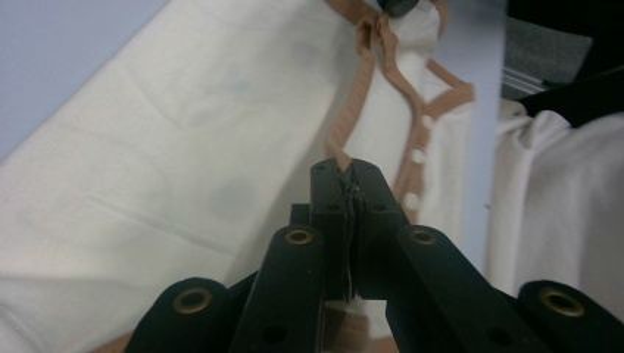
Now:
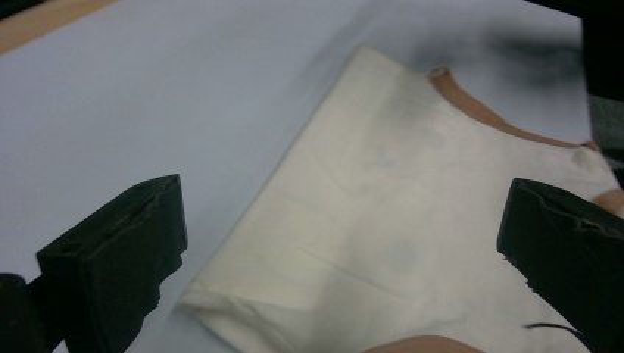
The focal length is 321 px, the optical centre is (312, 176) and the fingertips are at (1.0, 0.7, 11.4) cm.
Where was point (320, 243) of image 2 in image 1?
[122, 190]
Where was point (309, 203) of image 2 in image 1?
[119, 140]
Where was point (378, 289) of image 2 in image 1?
[194, 243]
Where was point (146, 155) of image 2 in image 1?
out of view
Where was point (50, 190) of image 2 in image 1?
out of view
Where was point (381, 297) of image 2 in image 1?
[196, 254]
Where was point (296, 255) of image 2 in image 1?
[83, 207]
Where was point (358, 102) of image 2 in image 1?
[213, 11]
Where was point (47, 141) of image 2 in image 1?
out of view
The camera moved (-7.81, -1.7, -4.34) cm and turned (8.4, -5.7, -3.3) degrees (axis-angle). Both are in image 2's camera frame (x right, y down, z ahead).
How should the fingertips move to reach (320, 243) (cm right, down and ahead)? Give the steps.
Same point in image 1: (122, 190)
Lens distortion: small
Corrected for the turn = (122, 190) rotated by (-8.4, 5.7, 3.3) degrees = (159, 226)
Disparity in x = 159 - 320 = -161 px
Pixels from centre = 159 - 312 = -153 px
Depth = (focal length × move right - pixels from centre × move ahead) / disparity = (321 × (-7.81) - (-153) × (-4.34)) / (-161) = (-2507.01 - 664.02) / (-161) = -3171.03 / (-161) = 19.7 cm
Right of the camera = (x - centre x) × depth / focal length = (320 - 312) × 19.7 / 321 = 0.5 cm
Down from the camera = (y - centre y) × depth / focal length = (243 - 176) × 19.7 / 321 = 4.1 cm
From the fingertips = (right, down, depth) - fingertips = (0.5, 4.1, 19.7) - (1.0, 0.7, 11.4) = (-0.5, 3.4, 8.3) cm
Between the fingers? no
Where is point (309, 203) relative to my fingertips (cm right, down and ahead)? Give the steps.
Same point in image 1: (119, 140)
Lens distortion: small
Corrected for the turn = (119, 140) rotated by (-8.4, 5.7, 3.3) degrees = (162, 178)
Disparity in x = 162 - 309 = -147 px
Pixels from centre = 162 - 312 = -150 px
Depth = (focal length × move right - pixels from centre × move ahead) / disparity = (321 × (-7.81) - (-150) × (-4.34)) / (-147) = (-2507.01 - 651) / (-147) = -3158.01 / (-147) = 21.5 cm
Right of the camera = (x - centre x) × depth / focal length = (309 - 312) × 21.5 / 321 = -0.2 cm
Down from the camera = (y - centre y) × depth / focal length = (203 - 176) × 21.5 / 321 = 1.8 cm
From the fingertips = (right, down, depth) - fingertips = (-0.2, 1.8, 21.5) - (1.0, 0.7, 11.4) = (-1.2, 1.1, 10.1) cm
Between the fingers? no
